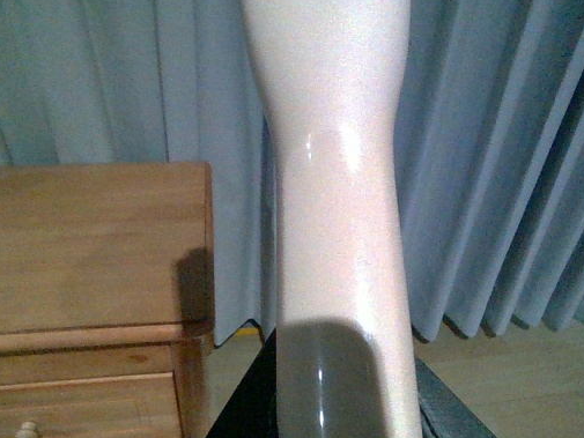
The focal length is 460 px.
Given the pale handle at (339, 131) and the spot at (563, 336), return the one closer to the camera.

the pale handle at (339, 131)

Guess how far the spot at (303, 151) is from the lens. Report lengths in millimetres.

89 millimetres

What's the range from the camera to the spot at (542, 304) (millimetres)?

1221 millimetres

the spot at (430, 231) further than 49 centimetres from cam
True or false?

true

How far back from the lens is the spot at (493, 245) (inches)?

41.2 inches

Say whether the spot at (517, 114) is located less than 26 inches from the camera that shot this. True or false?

false

